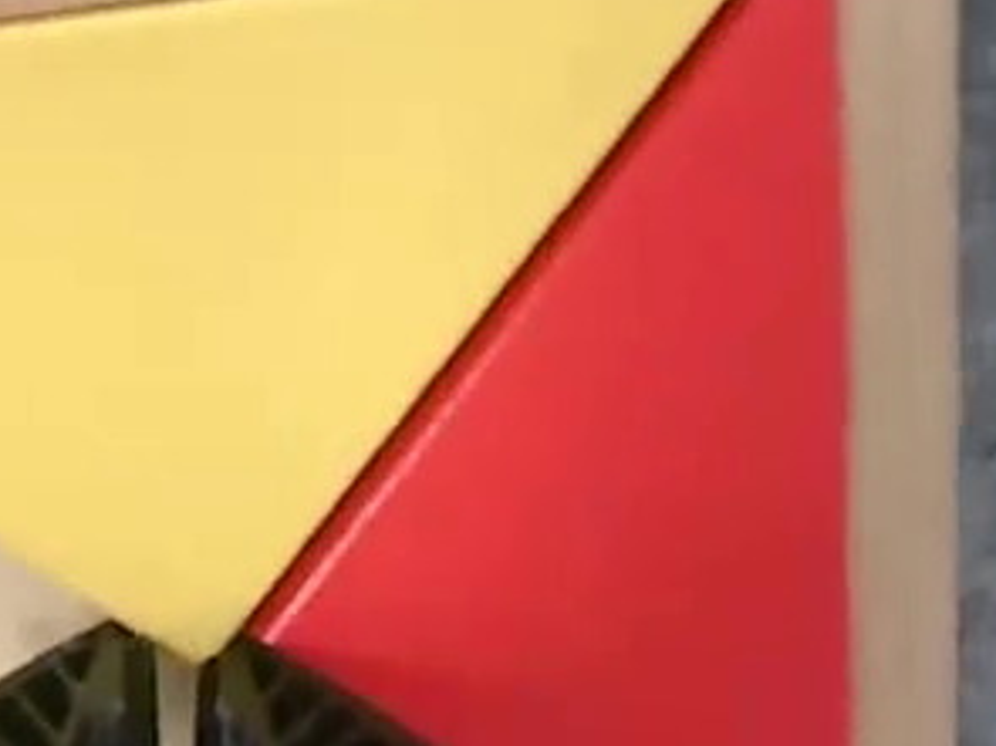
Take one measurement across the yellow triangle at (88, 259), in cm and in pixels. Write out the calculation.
Real size ≈ 4.6 cm
Edges: (56, 19), (137, 625)
Size in the image = √((137 − 56)² + (625 − 19)²) = 611 px
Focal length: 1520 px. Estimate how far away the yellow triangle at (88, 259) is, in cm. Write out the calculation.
Distance = focal length × real size ÷ size in the image = 1520 × 4.6 ÷ 611 = 11.4 cm
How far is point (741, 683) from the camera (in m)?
0.131
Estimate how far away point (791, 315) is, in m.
0.123
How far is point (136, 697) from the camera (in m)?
0.112
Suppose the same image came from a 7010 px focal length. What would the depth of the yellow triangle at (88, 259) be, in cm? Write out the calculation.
Distance = focal length × real size ÷ size in the image = 7010 × 4.6 ÷ 611 = 52.8 cm
